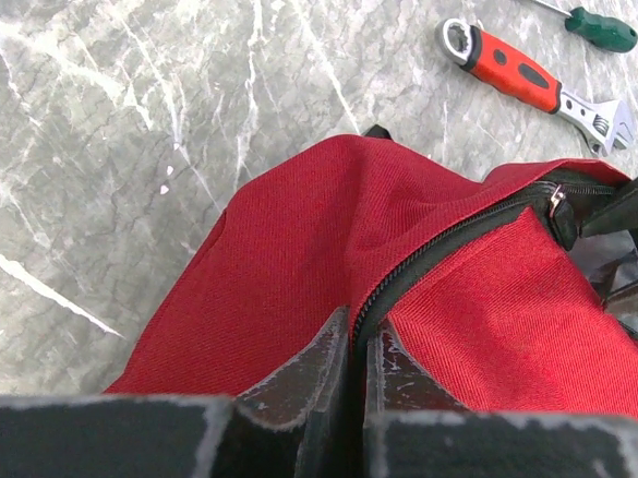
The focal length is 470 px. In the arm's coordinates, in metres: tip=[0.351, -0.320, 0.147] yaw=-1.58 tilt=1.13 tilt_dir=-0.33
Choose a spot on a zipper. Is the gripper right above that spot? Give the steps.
Zipper: at (446, 246)
Going straight down, the gripper lands at: (241, 323)
Error right in the image ~ 0.018 m
Error up in the image ~ 0.023 m
Image right, in the arm's axes = (cos(yaw), sin(yaw)) = (cos(-1.58), sin(-1.58)) = (-0.009, -1.000)
Image up, in the arm's axes = (-sin(yaw), cos(yaw)) = (1.000, -0.009)
Move = error right * image right + error up * image up = 0.018 * (-0.009, -1.000) + 0.023 * (1.000, -0.009) = (0.023, -0.018) m
Goal = tip + move = (0.351, -0.320) + (0.023, -0.018) = (0.374, -0.338) m
Length of the move = sqrt(0.023**2 + (-0.018)**2) = 0.029 m
Lined up (within 0.02 m)? 0.029 >= 0.02, so no
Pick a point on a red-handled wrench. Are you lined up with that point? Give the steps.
Red-handled wrench: at (533, 83)
Going straight down, the gripper lands at: (241, 323)
Error right in the image ~ 0.221 m
Error up in the image ~ 0.200 m
Image right, in the arm's axes = (cos(yaw), sin(yaw)) = (cos(-1.58), sin(-1.58)) = (-0.009, -1.000)
Image up, in the arm's axes = (-sin(yaw), cos(yaw)) = (1.000, -0.009)
Move = error right * image right + error up * image up = 0.221 * (-0.009, -1.000) + 0.200 * (1.000, -0.009) = (0.198, -0.223) m
Goal = tip + move = (0.351, -0.320) + (0.198, -0.223) = (0.549, -0.543) m
Length of the move = sqrt(0.198**2 + (-0.223)**2) = 0.298 m
Lined up (within 0.02 m)? 0.298 >= 0.02, so no
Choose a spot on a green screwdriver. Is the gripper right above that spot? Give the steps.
Green screwdriver: at (599, 30)
Going straight down, the gripper lands at: (241, 323)
Error right in the image ~ 0.314 m
Error up in the image ~ 0.283 m
Image right, in the arm's axes = (cos(yaw), sin(yaw)) = (cos(-1.58), sin(-1.58)) = (-0.009, -1.000)
Image up, in the arm's axes = (-sin(yaw), cos(yaw)) = (1.000, -0.009)
Move = error right * image right + error up * image up = 0.314 * (-0.009, -1.000) + 0.283 * (1.000, -0.009) = (0.280, -0.317) m
Goal = tip + move = (0.351, -0.320) + (0.280, -0.317) = (0.631, -0.637) m
Length of the move = sqrt(0.280**2 + (-0.317)**2) = 0.423 m
Lined up (within 0.02 m)? 0.423 >= 0.02, so no
